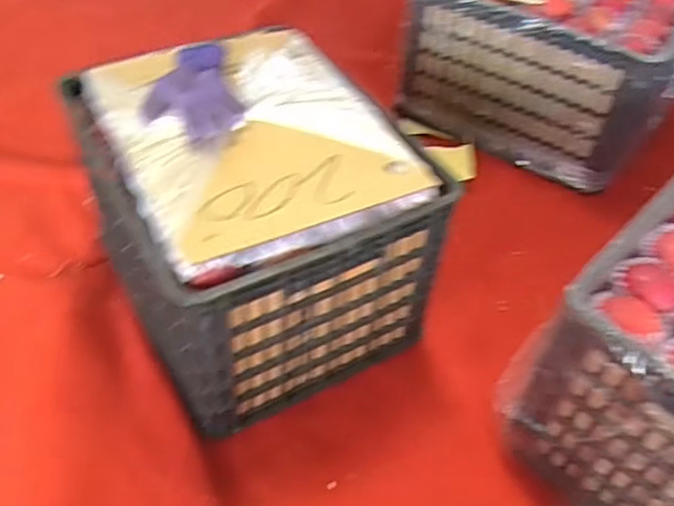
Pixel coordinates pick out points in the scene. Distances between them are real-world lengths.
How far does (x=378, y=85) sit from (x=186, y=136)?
30.44 inches

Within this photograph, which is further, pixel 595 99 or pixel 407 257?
pixel 595 99

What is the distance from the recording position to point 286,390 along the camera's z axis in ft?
2.951

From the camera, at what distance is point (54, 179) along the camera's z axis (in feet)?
3.967

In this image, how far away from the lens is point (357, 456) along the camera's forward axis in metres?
0.859

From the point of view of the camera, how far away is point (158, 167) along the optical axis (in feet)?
2.586

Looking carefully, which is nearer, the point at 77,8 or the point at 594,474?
the point at 594,474

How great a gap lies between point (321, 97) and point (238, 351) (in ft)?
1.210

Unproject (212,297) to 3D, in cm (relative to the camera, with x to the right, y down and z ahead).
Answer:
(-13.0, 4.7, 67.8)

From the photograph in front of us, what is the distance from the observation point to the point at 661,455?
699 mm

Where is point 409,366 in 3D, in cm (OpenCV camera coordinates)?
(10.9, 17.0, 97.3)

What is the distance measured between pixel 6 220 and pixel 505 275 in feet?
2.873

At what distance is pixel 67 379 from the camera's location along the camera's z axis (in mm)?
928

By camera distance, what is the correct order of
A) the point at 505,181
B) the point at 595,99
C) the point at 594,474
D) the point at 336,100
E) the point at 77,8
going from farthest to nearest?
the point at 77,8 → the point at 505,181 → the point at 595,99 → the point at 336,100 → the point at 594,474

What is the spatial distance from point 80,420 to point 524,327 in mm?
668

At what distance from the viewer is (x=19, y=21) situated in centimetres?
161.7

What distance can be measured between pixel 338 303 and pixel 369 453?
0.213 m

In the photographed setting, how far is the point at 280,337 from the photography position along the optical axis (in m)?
0.811

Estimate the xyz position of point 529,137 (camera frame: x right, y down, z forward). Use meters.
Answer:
(0.388, -0.233, 1.303)

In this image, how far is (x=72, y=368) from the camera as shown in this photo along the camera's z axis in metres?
0.940

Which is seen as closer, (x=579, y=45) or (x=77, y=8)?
(x=579, y=45)

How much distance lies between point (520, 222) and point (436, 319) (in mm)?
326

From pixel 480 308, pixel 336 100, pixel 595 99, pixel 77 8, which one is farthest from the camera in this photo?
pixel 77 8
